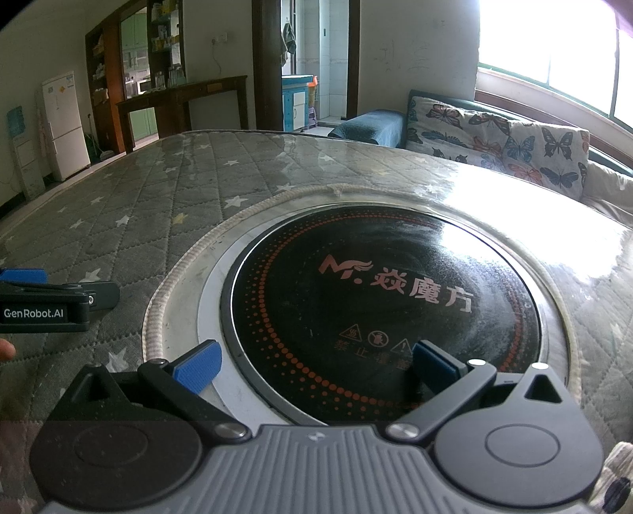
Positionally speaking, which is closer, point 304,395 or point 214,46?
point 304,395

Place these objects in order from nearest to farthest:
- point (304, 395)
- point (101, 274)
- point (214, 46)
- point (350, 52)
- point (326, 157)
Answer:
1. point (304, 395)
2. point (101, 274)
3. point (326, 157)
4. point (350, 52)
5. point (214, 46)

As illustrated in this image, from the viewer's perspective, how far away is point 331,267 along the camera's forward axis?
215 millimetres

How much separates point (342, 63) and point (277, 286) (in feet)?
14.450

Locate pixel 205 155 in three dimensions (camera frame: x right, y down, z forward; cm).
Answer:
(-18.6, -19.8, 43.7)

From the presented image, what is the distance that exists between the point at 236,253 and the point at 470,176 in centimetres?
35.3

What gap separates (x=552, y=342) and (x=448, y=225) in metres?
0.153

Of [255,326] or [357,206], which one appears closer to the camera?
[255,326]

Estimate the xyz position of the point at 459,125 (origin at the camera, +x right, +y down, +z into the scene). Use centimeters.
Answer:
(78.7, -82.0, 133.3)

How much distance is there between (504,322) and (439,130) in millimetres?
1566

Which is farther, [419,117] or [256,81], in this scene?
[256,81]

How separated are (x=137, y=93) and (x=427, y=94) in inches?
169.05

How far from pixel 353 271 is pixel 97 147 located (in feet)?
15.673

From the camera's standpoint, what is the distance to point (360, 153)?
427mm

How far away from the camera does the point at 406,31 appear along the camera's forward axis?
1.311 m

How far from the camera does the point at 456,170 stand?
392 mm

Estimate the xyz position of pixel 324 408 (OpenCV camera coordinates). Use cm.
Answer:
(0.4, 6.5, 13.2)

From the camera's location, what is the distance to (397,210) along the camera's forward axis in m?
0.283

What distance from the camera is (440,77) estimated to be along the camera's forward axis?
1415 millimetres

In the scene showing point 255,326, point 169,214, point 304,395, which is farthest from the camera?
point 169,214

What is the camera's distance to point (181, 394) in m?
0.071

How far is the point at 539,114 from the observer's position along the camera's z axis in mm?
1360

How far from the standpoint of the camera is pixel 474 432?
5.0 centimetres
